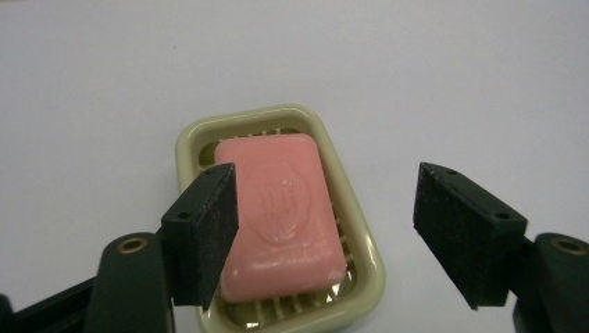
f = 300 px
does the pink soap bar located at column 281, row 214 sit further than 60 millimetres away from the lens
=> yes
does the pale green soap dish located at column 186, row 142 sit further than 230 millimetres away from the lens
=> no
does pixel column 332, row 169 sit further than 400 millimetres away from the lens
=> no
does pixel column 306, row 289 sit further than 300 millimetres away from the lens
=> no
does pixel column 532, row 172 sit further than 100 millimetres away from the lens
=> yes
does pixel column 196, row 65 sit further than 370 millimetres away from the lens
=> no
